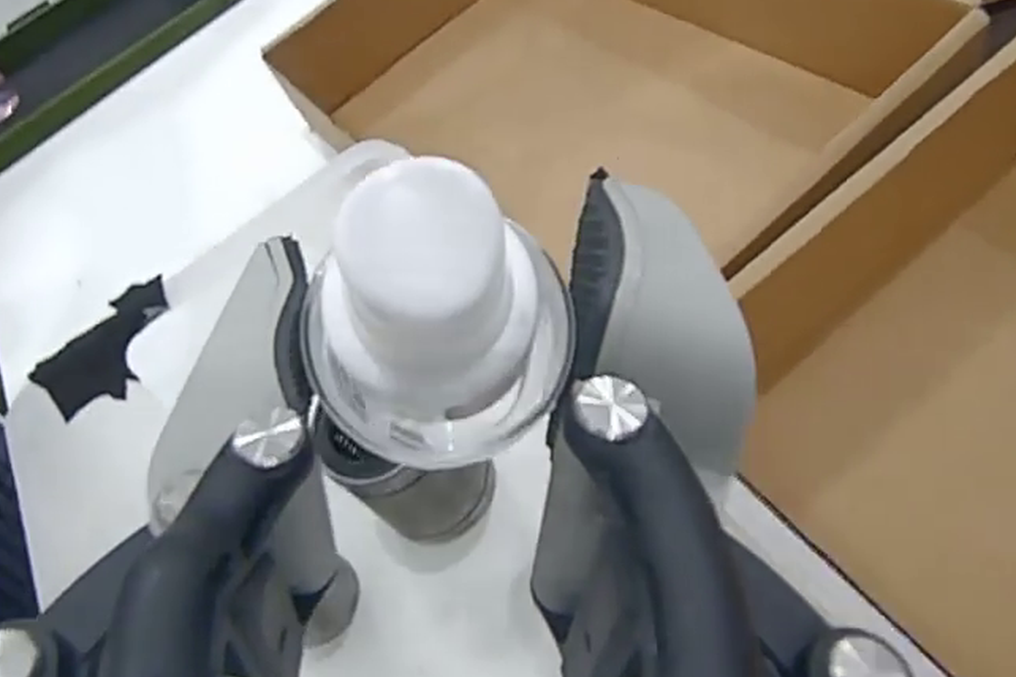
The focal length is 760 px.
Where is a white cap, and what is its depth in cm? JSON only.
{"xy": [432, 299], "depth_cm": 8.5}
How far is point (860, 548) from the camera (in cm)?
25.6
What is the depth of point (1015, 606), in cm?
22.9
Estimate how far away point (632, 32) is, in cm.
46.4
